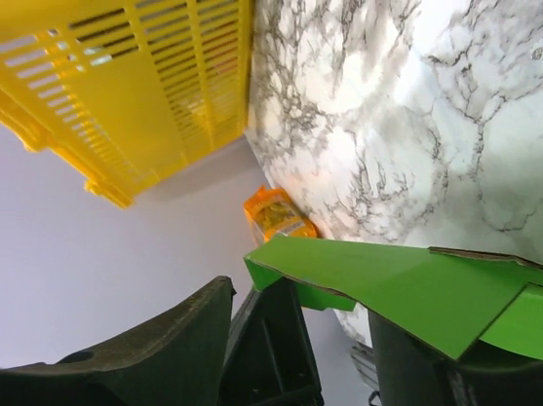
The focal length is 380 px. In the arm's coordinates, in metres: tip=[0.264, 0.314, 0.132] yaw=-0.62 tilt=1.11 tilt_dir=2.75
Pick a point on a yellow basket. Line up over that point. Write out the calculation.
Yellow basket: pixel (129, 87)
Where the gripper would land: (526, 175)
Error right in the picture ~ -0.298 m
Error up in the picture ~ -0.111 m (as if seen from straight overhead; perspective puts the point's pixel above the landing spot)
Picture right, in the arm's axes = (cos(yaw), sin(yaw)) = (cos(-0.62), sin(-0.62)) = (0.814, -0.581)
Picture up, in the arm's axes = (-sin(yaw), cos(yaw)) = (0.581, 0.814)
Move = error right * picture right + error up * picture up = -0.298 * (0.814, -0.581) + (-0.111) * (0.581, 0.814) = (-0.307, 0.083) m
Goal = tip + move = (0.264, 0.314) + (-0.307, 0.083) = (-0.043, 0.397) m
Length of the move = sqrt((-0.307)**2 + 0.083**2) = 0.318 m
Lined up to begin with (within 0.02 m)? 0.318 >= 0.02, so no
